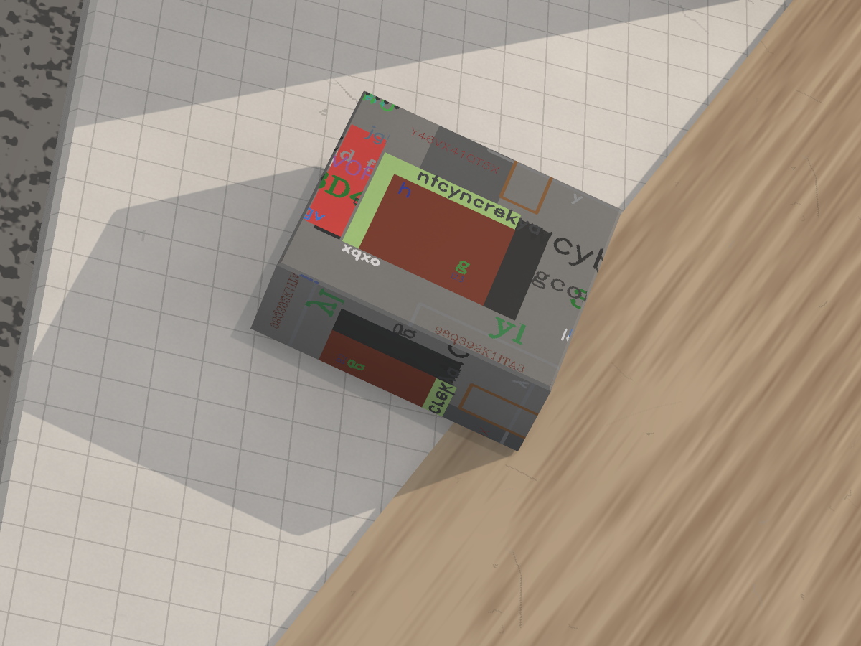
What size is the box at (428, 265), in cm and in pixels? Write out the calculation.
Real size ≈ 7.8 cm
Edge pixels: (305, 208), (573, 332)
Size in pixels = √((573 - 305)² + (332 - 208)²) = 295 px
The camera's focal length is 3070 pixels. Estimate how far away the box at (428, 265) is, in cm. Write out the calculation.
Depth = focal length × real size / size in pixels = 3070 × 7.8 / 295 = 81.2 cm
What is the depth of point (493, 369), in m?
0.793
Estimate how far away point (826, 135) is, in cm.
92.4
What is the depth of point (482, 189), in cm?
82.8
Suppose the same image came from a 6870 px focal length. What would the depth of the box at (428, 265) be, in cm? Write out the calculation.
Depth = focal length × real size / size in pixels = 6870 × 7.8 / 295 = 181.6 cm
